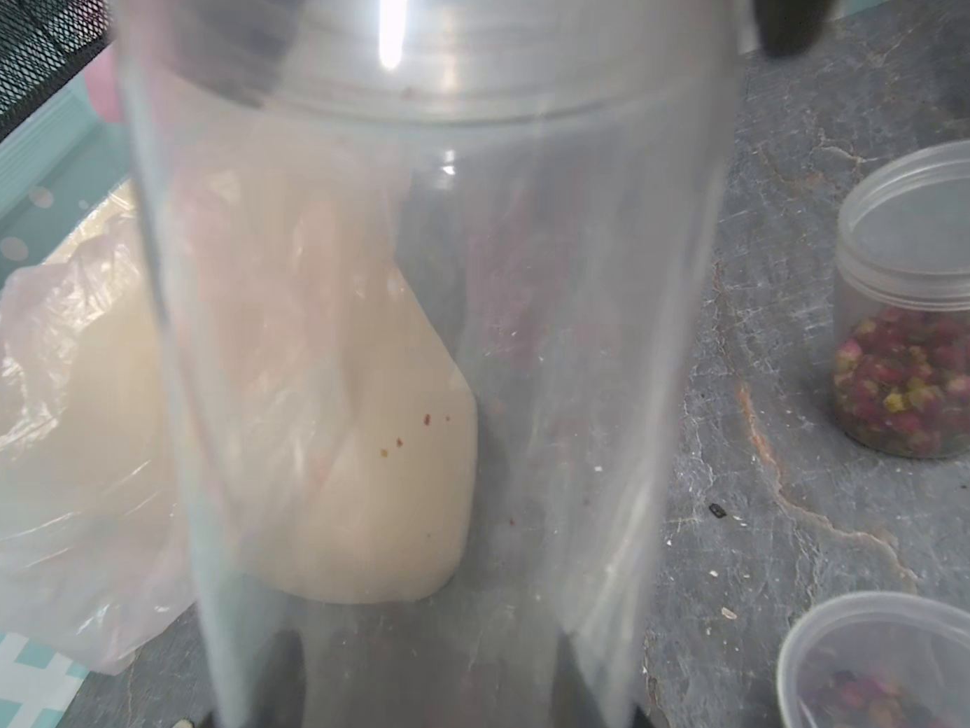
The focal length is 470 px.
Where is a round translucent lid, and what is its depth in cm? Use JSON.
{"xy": [964, 225], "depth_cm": 16.8}
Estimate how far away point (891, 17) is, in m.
0.412
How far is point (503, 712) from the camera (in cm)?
6.8
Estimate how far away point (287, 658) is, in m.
0.084
